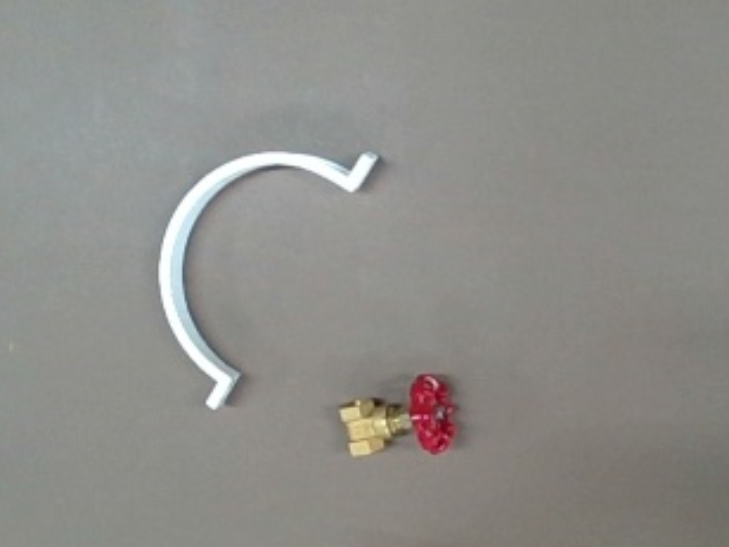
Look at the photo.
How far is the surface at (588, 216) to the surface at (211, 434)?
Answer:
11.8 inches
distance from camera to the surface at (588, 216)?
Answer:
23.6 inches
At what distance from the camera does the surface at (140, 413) appear?
Answer:
25.8 inches
Quick check: how far is the surface at (323, 43) from the surface at (197, 361)?
Answer:
8.9 inches
